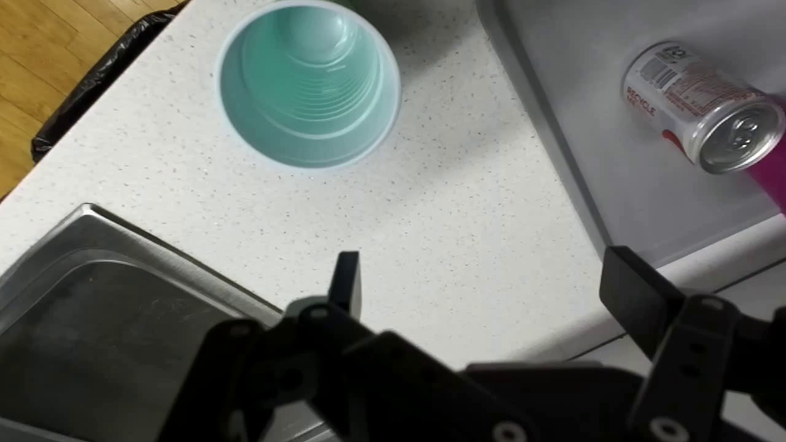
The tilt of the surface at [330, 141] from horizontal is 80°.
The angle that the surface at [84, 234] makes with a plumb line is 86°.
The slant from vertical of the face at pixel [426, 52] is 90°.
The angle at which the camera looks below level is 49°.
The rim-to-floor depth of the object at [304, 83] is 12 centimetres.
